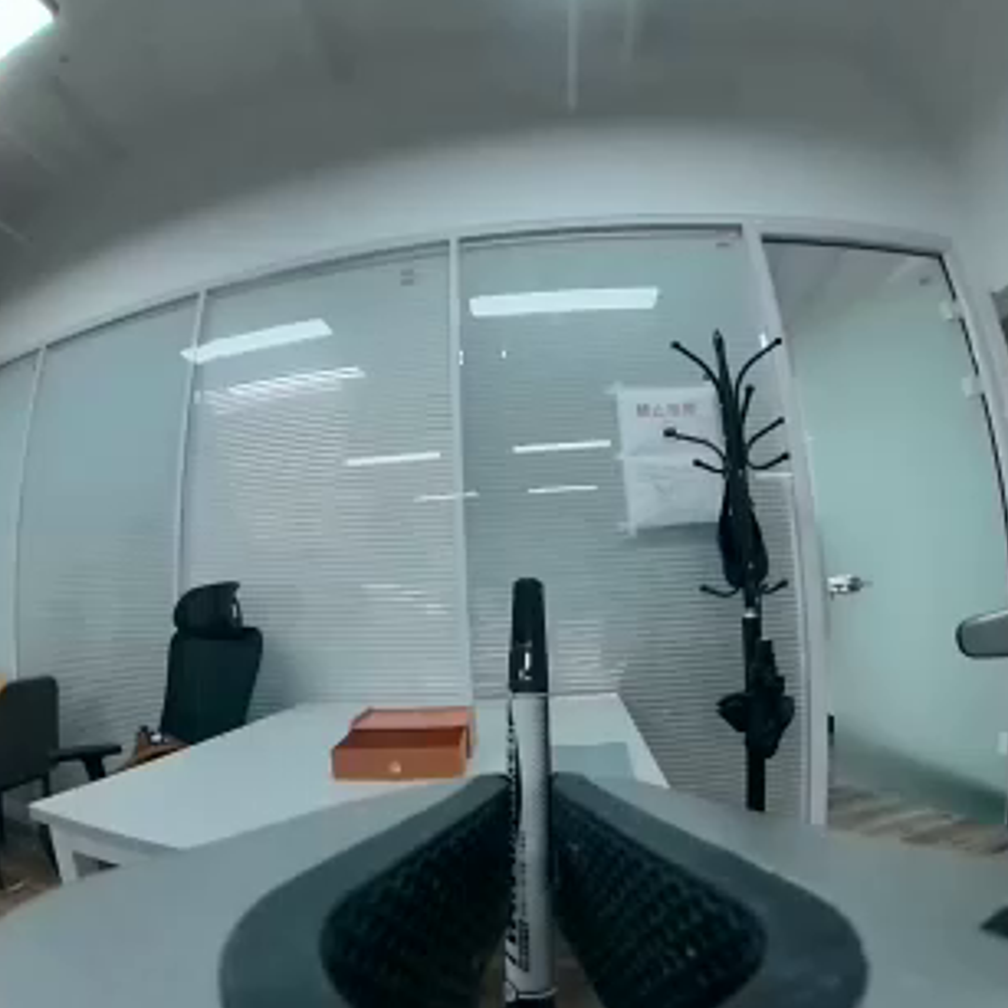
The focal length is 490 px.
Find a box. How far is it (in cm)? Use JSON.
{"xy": [369, 760], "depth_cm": 82.0}
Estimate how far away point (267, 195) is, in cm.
183.4
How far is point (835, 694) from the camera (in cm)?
155.7
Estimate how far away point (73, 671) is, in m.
1.655
